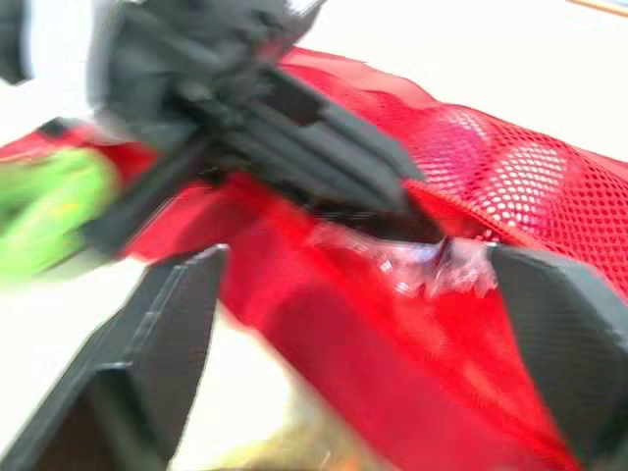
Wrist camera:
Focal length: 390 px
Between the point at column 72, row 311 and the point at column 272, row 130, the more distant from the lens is the point at column 72, row 311.
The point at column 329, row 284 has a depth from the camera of 0.144 m.
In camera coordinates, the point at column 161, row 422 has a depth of 0.064 m.
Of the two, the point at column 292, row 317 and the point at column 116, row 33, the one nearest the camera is the point at column 116, row 33.
